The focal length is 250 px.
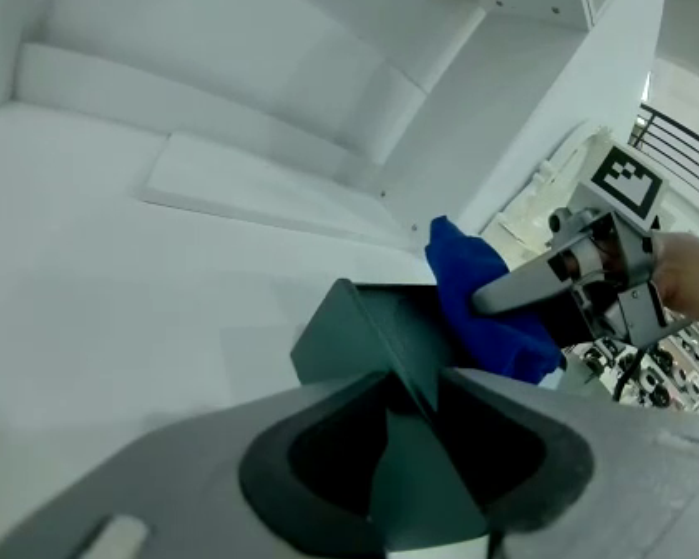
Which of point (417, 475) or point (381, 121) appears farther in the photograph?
point (381, 121)

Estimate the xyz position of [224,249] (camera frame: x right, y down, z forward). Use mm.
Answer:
(-118, -26, 232)

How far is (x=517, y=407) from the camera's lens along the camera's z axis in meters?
0.066

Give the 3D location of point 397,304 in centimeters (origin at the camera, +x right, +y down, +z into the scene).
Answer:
(3.3, 1.8, 17.4)

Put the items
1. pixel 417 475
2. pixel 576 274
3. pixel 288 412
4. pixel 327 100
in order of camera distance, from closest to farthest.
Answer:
pixel 288 412, pixel 417 475, pixel 576 274, pixel 327 100

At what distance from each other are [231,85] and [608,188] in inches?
19.87

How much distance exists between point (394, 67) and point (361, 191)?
0.270 metres

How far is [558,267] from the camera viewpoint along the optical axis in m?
0.142

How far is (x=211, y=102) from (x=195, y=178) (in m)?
0.157

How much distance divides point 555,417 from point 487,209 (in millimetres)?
1000

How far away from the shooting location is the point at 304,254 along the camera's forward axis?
0.950ft

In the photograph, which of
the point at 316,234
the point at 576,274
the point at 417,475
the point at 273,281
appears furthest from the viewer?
the point at 316,234

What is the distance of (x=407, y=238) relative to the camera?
0.450 meters

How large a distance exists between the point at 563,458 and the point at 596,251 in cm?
17.5

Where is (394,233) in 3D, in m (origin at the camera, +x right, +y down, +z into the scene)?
(0.079, -0.083, 0.439)

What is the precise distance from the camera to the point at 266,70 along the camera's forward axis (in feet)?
1.083

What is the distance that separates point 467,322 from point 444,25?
0.569 meters

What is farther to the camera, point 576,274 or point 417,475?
point 576,274

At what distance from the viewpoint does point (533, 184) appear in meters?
0.820

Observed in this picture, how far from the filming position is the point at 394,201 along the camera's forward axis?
50.0cm

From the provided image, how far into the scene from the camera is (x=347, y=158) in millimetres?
482

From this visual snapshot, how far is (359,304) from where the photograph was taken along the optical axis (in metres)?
0.140

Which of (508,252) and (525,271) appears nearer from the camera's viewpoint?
(525,271)
